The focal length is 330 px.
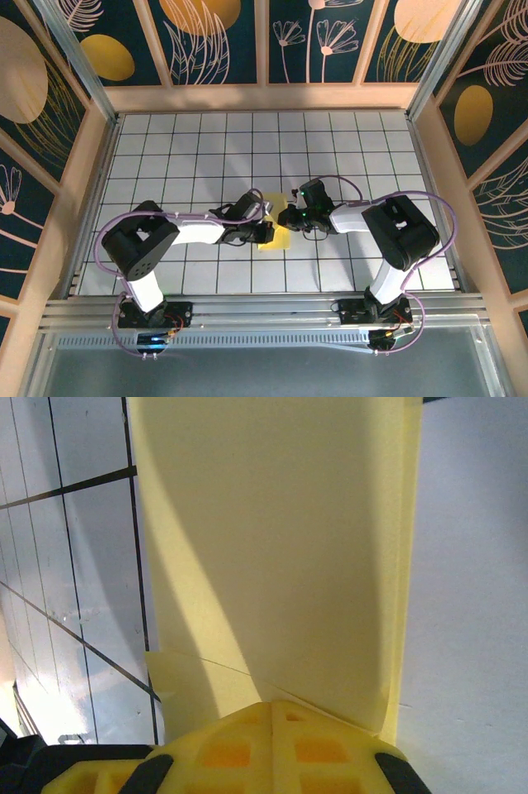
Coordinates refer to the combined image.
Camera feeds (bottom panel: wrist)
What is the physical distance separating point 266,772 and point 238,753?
0.016 metres

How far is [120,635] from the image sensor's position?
172 mm

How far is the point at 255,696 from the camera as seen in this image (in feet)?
0.327

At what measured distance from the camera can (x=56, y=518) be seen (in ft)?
0.725

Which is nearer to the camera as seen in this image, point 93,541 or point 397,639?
point 397,639

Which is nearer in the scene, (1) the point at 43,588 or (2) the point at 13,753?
(2) the point at 13,753

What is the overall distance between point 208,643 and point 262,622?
0.030 meters

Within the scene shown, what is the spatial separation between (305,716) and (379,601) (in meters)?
0.033

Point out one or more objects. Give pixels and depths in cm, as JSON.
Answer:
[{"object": "paper", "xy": [285, 562], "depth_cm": 8.2}]

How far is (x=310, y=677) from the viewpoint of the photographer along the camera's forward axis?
0.271ft

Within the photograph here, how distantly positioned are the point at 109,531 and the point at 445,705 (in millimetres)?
158

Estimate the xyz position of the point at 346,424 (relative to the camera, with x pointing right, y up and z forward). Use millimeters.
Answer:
(17, 35, 65)

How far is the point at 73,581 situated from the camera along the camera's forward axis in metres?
0.217

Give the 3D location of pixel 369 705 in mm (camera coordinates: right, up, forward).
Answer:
(24, -24, 72)

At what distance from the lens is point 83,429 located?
0.162 meters

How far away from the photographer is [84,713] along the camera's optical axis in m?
0.255

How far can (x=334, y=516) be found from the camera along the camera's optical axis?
7.0cm

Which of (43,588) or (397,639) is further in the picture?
(43,588)
